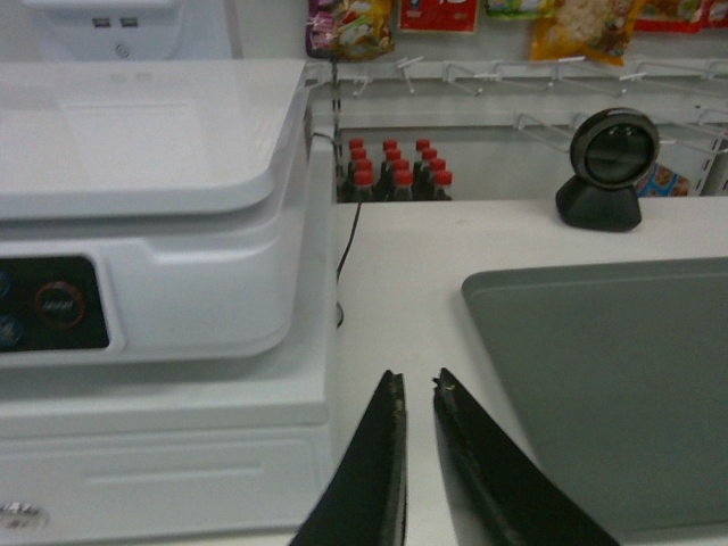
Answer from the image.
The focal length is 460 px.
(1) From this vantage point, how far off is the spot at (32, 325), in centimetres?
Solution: Maybe 16.5 cm.
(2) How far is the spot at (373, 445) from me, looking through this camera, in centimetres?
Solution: The depth is 7.4 cm.
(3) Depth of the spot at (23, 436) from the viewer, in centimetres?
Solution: It's about 19.0 cm away.
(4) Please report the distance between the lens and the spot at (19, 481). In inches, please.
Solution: 8.0 in from the camera.
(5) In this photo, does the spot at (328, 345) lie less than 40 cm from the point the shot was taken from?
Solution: yes
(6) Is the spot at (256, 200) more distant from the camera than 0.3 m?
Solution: no
